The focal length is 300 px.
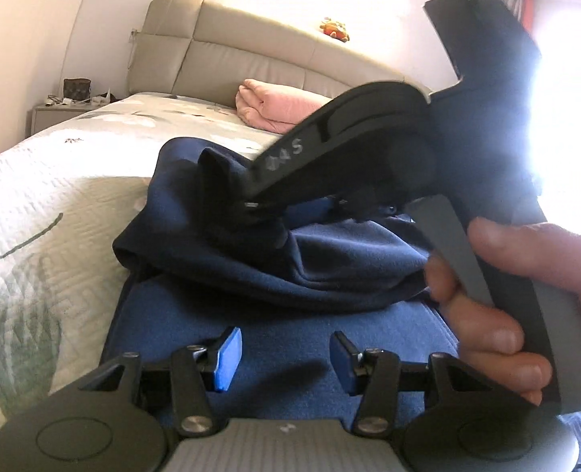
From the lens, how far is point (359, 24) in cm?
158.6

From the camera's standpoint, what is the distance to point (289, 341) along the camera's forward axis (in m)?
0.151

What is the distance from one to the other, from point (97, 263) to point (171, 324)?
0.092 meters

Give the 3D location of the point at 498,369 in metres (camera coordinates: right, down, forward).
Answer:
(0.085, 0.052, 0.090)

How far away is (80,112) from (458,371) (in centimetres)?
171.3

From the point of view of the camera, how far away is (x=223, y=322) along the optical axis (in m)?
0.145

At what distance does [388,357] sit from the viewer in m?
0.090

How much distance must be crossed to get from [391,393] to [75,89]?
1957 mm

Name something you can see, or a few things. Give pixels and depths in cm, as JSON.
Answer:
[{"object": "beige padded headboard", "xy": [249, 50], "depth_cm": 139.5}, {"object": "navy hooded sweatshirt", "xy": [289, 260], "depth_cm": 16.9}]

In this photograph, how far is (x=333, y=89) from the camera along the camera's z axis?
162.2cm

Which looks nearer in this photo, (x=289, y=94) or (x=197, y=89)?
(x=289, y=94)

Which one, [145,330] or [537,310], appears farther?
[145,330]

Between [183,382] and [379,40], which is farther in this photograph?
[379,40]

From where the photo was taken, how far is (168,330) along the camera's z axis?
12.6cm

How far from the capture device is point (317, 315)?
0.176m

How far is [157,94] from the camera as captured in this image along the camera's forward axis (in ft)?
4.191

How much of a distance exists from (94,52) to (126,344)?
6.549ft

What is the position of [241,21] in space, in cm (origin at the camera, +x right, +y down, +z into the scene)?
(-25.9, -118.9, 130.7)
